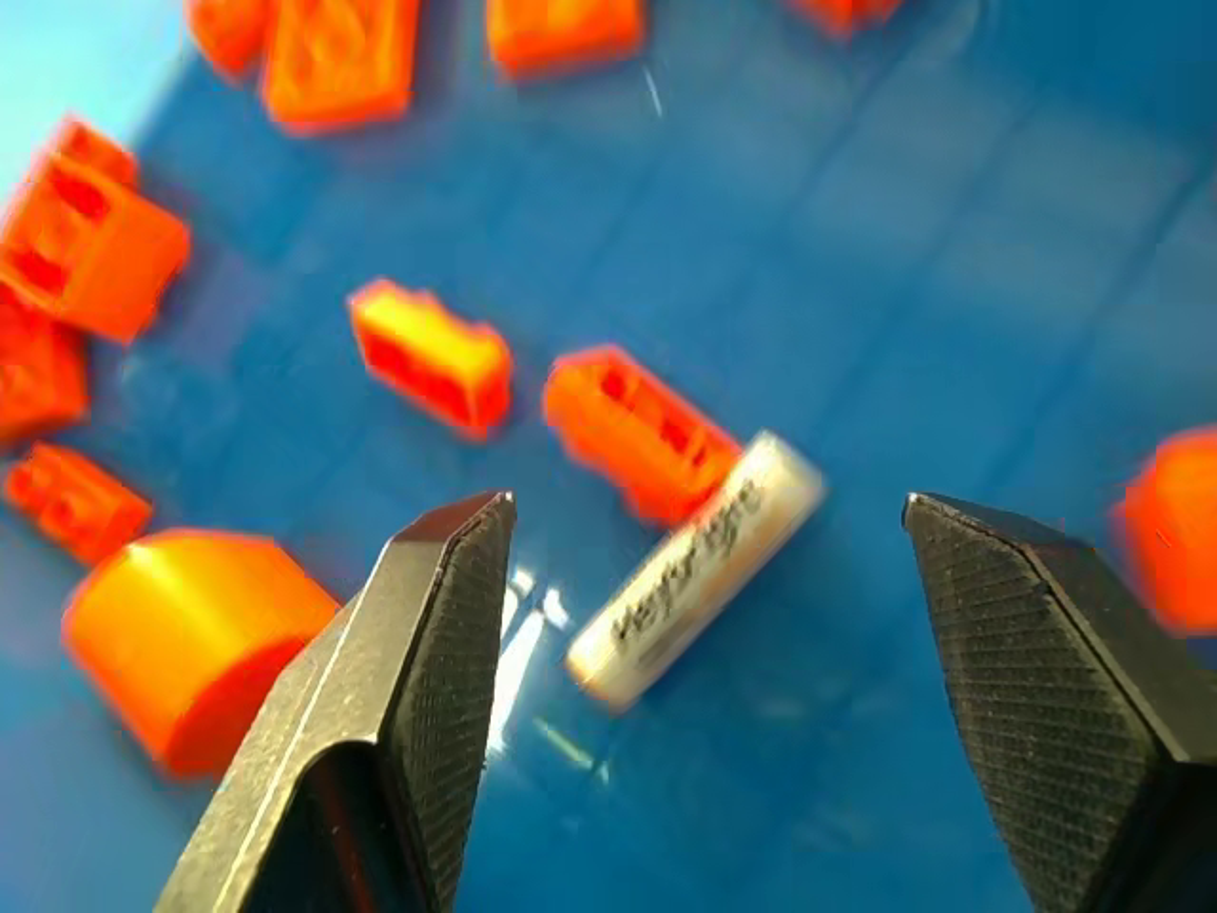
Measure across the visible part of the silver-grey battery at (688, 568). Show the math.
Physical size ~ 1.6 cm
Edges: (662, 545), (727, 603)
Size in pixels = sqrt((727 - 662)**2 + (603 - 545)**2) = 87 px
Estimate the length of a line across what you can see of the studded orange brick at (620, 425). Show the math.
Physical size ~ 3.8 cm
Edges: (552, 370), (709, 496)
Size in pixels = sqrt((709 - 552)**2 + (496 - 370)**2) = 201 px
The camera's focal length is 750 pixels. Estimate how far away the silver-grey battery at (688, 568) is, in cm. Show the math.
Distance from the camera = focal length * physical size / size in pixels = 750 * 1.6 / 87 = 13.8 cm
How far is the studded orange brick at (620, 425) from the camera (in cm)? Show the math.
Distance from the camera = focal length * physical size / size in pixels = 750 * 3.8 / 201 = 14.2 cm
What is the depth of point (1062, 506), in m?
0.131
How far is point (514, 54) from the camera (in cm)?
18.0
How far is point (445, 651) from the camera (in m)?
0.070
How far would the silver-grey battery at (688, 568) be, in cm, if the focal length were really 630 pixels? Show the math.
Distance from the camera = focal length * physical size / size in pixels = 630 * 1.6 / 87 = 11.6 cm
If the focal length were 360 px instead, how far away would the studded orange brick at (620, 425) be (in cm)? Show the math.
Distance from the camera = focal length * physical size / size in pixels = 360 * 3.8 / 201 = 6.8 cm
